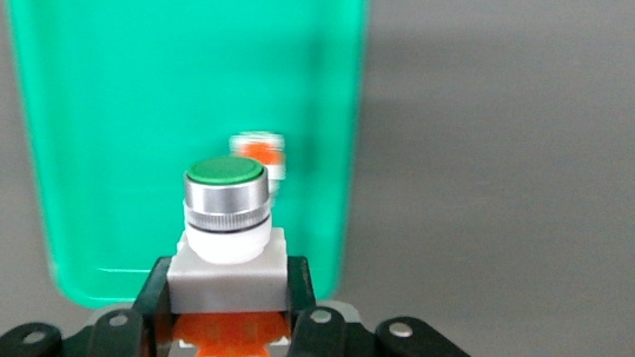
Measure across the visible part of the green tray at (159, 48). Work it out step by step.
True size ≈ 27.3 cm
Edge pixels: (27, 123), (355, 123)
Size in pixels = 355 - 27 = 328 px
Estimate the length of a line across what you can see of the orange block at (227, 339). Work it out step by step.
True size ≈ 3.1 cm
Edge pixels: (184, 340), (279, 338)
Size in pixels = √((279 - 184)² + (340 - 338)²) = 95 px
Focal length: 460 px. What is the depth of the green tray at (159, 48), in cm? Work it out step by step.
Depth = focal length · true size / size in pixels = 460 · 27.3 / 328 = 38.3 cm
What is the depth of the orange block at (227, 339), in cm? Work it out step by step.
Depth = focal length · true size / size in pixels = 460 · 3.1 / 95 = 15.0 cm
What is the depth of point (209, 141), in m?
0.407
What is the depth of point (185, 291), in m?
0.146
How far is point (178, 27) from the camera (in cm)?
37.1
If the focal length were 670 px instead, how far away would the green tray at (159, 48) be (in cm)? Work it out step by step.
Depth = focal length · true size / size in pixels = 670 · 27.3 / 328 = 55.8 cm
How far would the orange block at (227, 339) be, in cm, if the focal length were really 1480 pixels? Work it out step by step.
Depth = focal length · true size / size in pixels = 1480 · 3.1 / 95 = 48.3 cm
